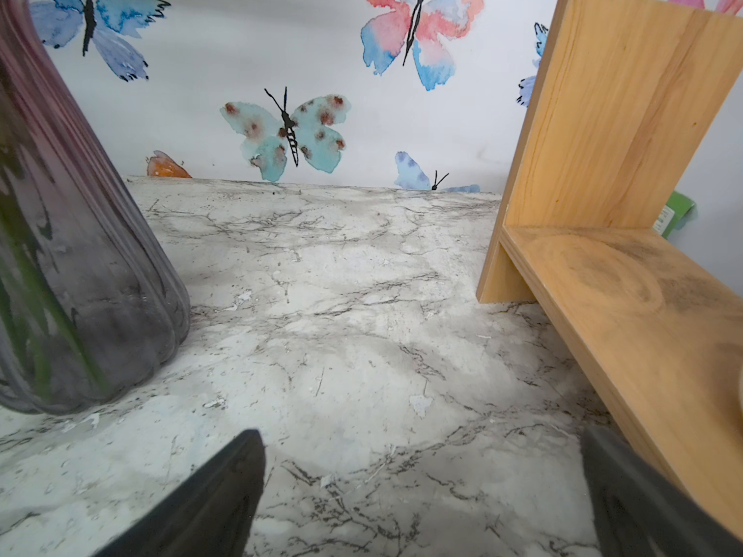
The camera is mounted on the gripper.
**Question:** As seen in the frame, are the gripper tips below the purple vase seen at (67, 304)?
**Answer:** Yes.

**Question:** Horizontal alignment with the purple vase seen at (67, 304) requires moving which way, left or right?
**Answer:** Left.

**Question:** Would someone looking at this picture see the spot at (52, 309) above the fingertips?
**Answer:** Yes.

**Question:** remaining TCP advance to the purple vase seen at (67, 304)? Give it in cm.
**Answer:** ~7.0 cm.

